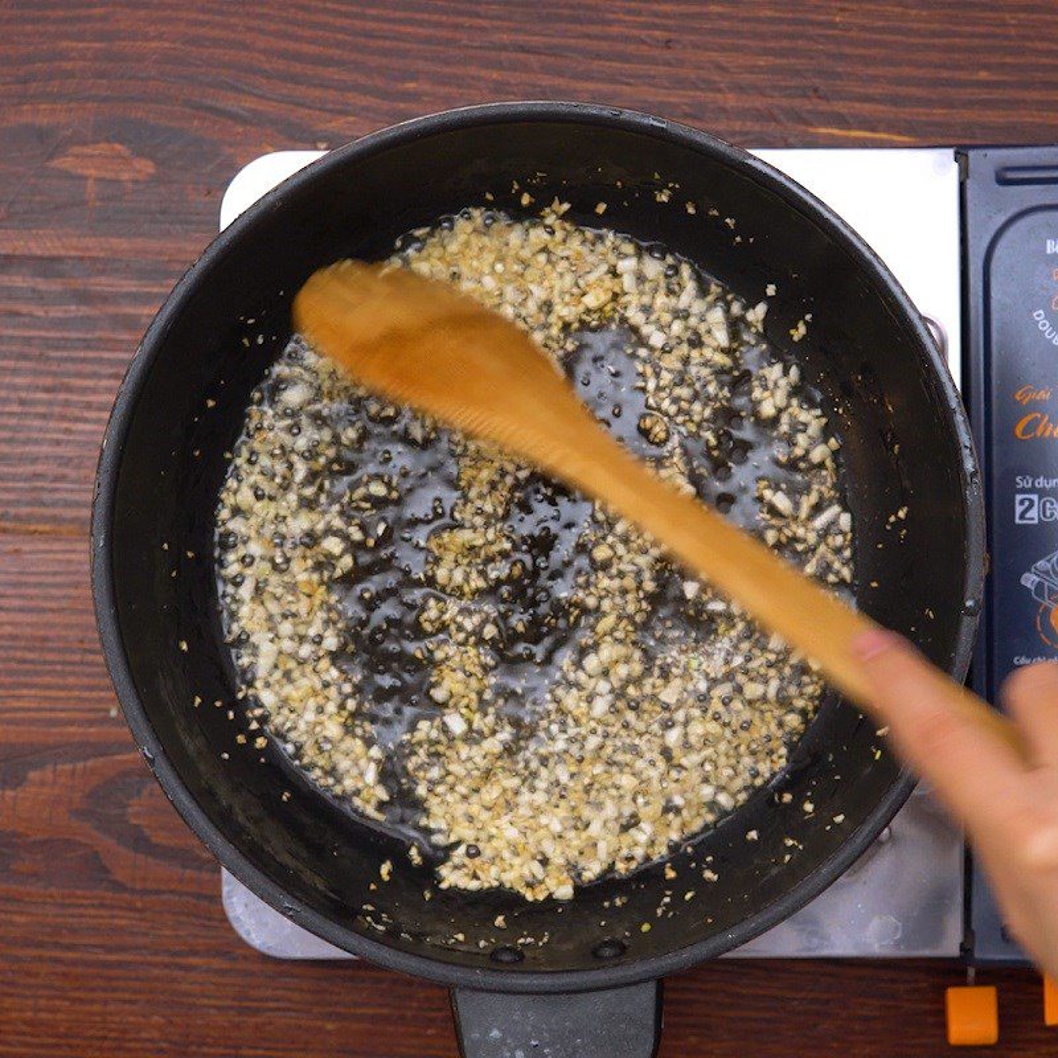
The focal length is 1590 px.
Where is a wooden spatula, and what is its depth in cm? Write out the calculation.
Pixel: (569, 446)
Edge pixels: (315, 277), (1013, 742)
Size in pixels = √((1013 − 315)² + (742 − 277)²) = 839 px
Real size ≈ 27.5 cm
Distance from the camera = focal length × real size ÷ size in pixels = 1590 × 27.5 ÷ 839 = 52.1 cm
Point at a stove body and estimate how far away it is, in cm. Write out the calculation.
Pixel: (955, 300)
Edge pixels: (796, 955), (981, 155)
Size in pixels = √((981 − 796)² + (955 − 155)²) = 821 px
Real size ≈ 27.3 cm
Distance from the camera = focal length × real size ÷ size in pixels = 1590 × 27.3 ÷ 821 = 52.9 cm
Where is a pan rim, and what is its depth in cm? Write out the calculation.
Pixel: (118, 451)
Edge pixels: (376, 960), (647, 114)
Size in pixels = √((647 − 376)² + (960 − 114)²) = 888 px
Real size ≈ 26.6 cm
Distance from the camera = focal length × real size ÷ size in pixels = 1590 × 26.6 ÷ 888 = 47.6 cm
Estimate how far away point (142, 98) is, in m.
0.560
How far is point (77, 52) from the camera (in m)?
0.561
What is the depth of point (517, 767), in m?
0.549
